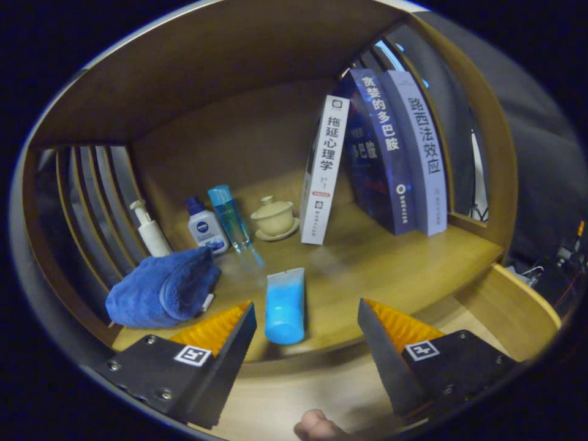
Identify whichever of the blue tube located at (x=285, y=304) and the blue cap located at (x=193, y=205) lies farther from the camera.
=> blue cap
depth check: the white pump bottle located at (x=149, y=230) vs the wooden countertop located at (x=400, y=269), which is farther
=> white pump bottle
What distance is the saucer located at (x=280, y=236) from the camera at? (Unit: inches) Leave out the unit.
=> 13.8
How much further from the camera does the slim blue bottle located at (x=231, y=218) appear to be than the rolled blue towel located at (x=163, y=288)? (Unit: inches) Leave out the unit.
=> 7.1
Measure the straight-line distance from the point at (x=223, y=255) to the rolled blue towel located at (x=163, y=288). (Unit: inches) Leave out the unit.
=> 7.8
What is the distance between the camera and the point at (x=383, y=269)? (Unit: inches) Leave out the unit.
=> 7.8
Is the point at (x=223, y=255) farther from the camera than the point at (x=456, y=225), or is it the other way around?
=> point at (x=223, y=255)
